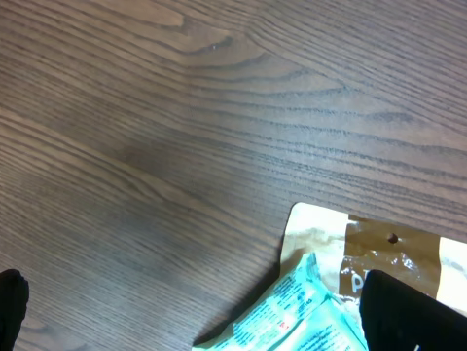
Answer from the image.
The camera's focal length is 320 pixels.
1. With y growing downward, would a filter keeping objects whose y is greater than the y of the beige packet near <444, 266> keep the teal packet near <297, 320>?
yes
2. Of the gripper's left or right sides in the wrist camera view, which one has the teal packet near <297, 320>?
right
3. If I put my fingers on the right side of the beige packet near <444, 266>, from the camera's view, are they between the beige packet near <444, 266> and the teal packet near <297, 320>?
no
